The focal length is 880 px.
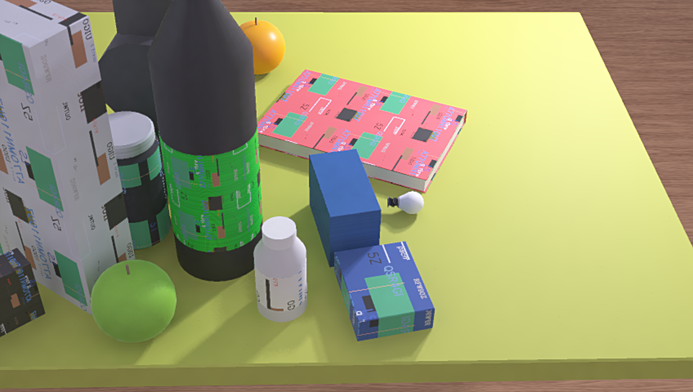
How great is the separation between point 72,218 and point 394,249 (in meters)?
0.303

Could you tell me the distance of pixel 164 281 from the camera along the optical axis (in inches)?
30.61

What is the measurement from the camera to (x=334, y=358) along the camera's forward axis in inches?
30.97

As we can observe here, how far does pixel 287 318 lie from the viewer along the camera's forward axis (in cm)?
81.7

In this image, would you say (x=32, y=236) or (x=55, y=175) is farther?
(x=32, y=236)

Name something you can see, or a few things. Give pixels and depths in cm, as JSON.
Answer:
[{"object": "book", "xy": [364, 123], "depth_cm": 103.1}, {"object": "block", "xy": [342, 202], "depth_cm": 84.7}]

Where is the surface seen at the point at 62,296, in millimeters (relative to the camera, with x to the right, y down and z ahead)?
(-270, 95, 835)

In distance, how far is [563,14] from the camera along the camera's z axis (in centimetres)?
128.3

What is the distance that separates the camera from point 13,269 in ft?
2.527

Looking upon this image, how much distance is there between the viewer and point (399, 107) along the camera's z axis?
105.8cm

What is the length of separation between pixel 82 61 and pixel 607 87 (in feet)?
2.321

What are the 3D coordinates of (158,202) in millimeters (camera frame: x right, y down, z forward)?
(-185, 6, 862)

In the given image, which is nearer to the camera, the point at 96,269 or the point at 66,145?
the point at 66,145

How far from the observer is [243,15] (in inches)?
49.64

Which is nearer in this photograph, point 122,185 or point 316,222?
point 122,185

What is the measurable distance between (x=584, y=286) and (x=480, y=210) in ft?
0.469

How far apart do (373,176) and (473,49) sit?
317 millimetres

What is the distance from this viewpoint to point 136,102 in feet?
2.915
